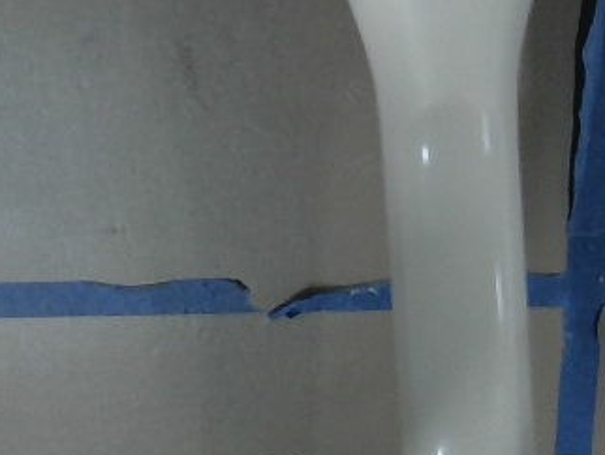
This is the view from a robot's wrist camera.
Query: What's the depth to the spot at 280,62?
Result: 19.5 cm.
Query: Check whether the distance from the camera to the spot at 359,183 exceeds 14 cm.
Result: Yes.
Query: Work out how far the spot at 190,29 is from the camera's viewpoint.
Result: 19.3 cm.
